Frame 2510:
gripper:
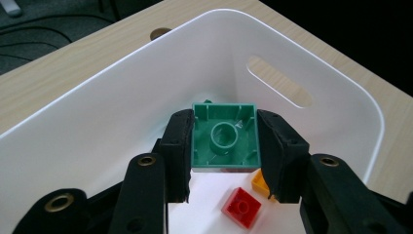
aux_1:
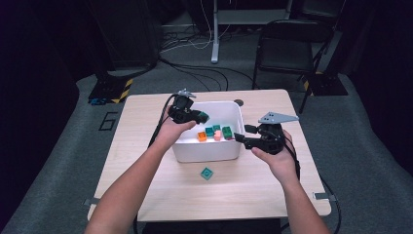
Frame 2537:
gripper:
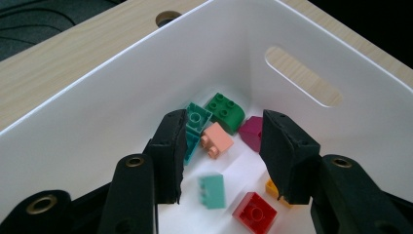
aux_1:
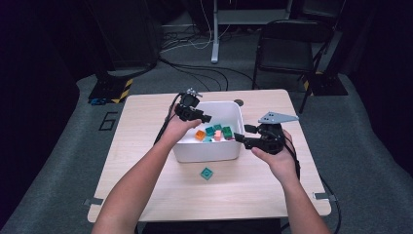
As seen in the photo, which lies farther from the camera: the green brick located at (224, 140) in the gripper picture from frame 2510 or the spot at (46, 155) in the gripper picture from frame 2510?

The spot at (46, 155) in the gripper picture from frame 2510.

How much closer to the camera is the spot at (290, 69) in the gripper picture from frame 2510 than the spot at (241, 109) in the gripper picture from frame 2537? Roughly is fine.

0.06 meters.

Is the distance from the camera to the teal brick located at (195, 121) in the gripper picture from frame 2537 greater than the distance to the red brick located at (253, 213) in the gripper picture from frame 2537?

Yes.

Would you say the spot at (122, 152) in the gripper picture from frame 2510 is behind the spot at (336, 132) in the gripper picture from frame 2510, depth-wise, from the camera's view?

Yes.

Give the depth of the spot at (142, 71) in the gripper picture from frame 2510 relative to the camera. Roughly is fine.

0.19 meters.

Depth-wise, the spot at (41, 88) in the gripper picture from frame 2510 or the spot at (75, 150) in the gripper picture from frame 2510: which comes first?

The spot at (75, 150) in the gripper picture from frame 2510.

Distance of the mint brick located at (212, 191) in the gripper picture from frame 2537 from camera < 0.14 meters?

No.

